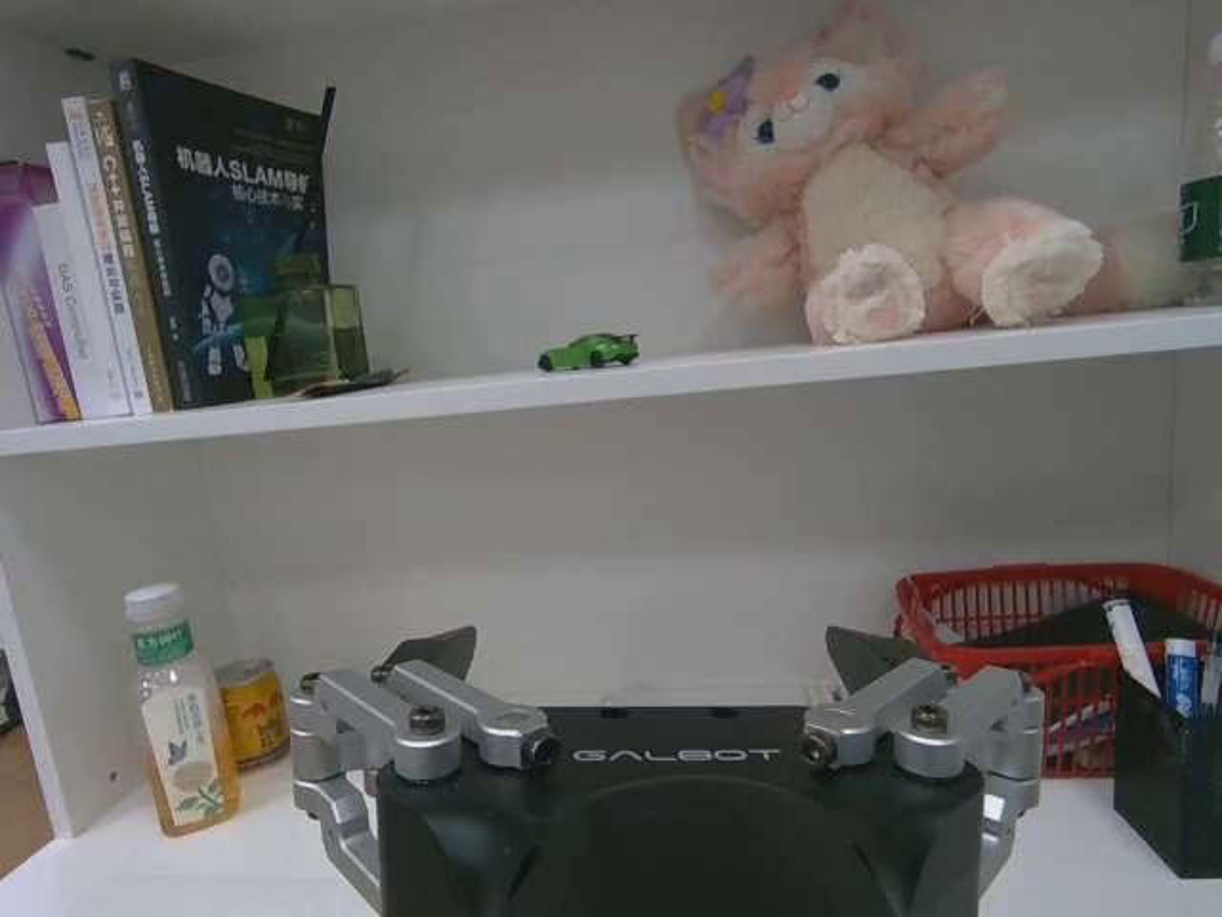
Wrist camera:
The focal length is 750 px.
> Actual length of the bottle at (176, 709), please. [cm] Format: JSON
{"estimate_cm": 20.4}
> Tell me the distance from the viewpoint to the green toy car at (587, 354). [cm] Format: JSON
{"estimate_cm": 54.3}
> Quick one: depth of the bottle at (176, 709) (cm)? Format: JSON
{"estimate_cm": 59.7}
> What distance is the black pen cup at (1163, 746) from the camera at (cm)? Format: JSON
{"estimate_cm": 47.0}
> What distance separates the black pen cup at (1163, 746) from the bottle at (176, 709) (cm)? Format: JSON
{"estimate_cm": 71.0}
